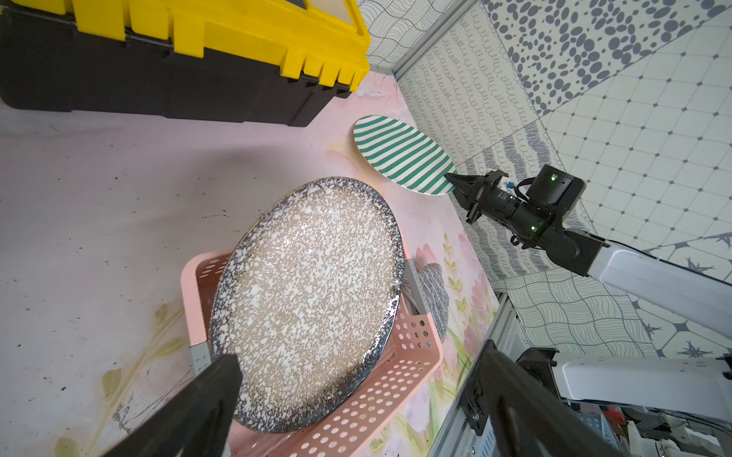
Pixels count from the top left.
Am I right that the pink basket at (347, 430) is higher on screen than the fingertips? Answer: no
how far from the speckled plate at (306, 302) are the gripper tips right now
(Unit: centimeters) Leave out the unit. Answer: 20.4
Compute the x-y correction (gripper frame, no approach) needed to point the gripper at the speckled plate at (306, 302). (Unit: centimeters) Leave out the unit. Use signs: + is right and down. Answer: (-6.1, +11.5)
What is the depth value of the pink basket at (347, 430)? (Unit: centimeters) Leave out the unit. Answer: 27.5
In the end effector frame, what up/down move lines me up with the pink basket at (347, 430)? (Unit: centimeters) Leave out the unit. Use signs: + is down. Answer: +22.2
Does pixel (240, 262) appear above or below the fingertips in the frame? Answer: above
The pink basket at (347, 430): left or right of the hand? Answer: left
